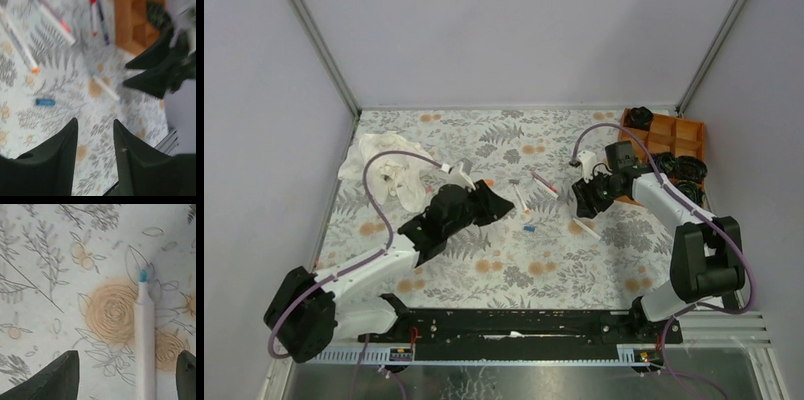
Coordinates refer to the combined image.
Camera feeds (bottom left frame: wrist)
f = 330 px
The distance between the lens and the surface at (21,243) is 0.23 m.
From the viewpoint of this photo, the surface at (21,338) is 0.24 m away.
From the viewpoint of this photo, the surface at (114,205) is 0.20 m away.
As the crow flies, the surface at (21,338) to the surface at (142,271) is 0.10 m.
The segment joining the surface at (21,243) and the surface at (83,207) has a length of 0.05 m.
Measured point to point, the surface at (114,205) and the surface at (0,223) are 0.08 m apart.
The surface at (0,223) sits 0.23 m from the camera.
